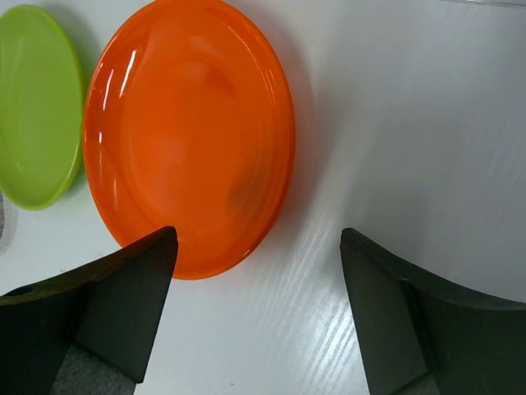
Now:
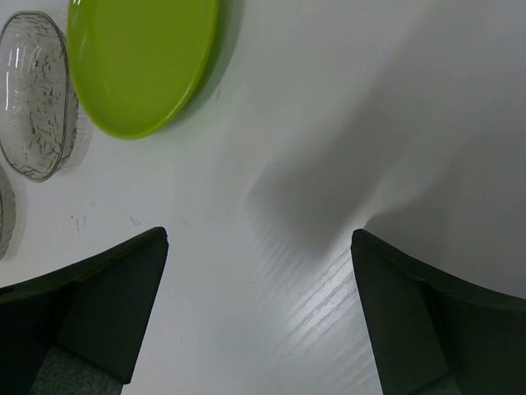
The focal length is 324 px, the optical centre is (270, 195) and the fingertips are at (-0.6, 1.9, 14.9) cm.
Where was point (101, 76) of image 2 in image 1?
[10, 159]
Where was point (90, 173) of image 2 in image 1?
[23, 246]
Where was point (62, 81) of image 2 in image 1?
out of view
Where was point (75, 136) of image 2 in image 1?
[3, 217]
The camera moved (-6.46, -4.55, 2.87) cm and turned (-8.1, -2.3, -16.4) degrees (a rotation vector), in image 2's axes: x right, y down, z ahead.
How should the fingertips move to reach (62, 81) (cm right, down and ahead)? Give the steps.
Same point in image 1: out of view, so can't triangulate
Depth by eye ≈ 28.6 cm
Right of the camera ≈ -18.7 cm
Down from the camera ≈ -10.2 cm
Offset = (right, down, depth) − fingertips = (-18.7, -10.2, 28.6) − (-0.6, 1.9, 14.9) = (-18.1, -12.1, 13.7) cm
Between the fingers? no
